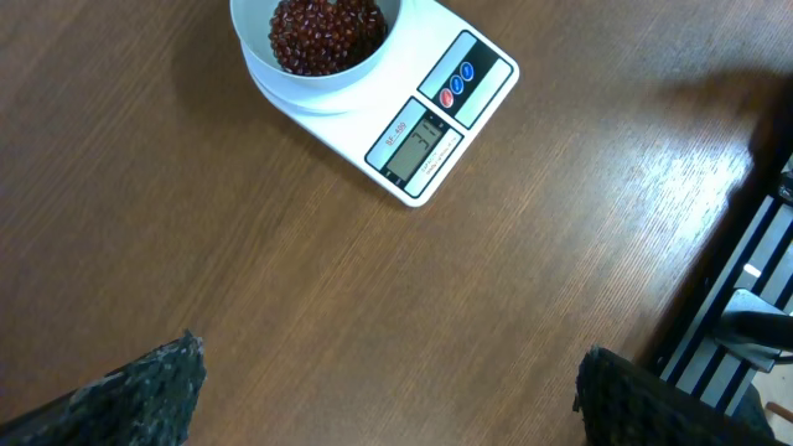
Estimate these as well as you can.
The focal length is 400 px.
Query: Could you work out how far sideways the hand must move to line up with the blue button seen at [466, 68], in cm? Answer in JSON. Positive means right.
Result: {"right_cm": 5.8}
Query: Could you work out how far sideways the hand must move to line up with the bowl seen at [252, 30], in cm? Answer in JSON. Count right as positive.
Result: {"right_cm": -10.7}
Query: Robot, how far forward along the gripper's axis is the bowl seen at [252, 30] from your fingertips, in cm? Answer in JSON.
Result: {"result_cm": 25.8}
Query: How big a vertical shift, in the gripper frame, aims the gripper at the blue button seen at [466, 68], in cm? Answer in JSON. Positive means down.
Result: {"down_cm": -4.1}
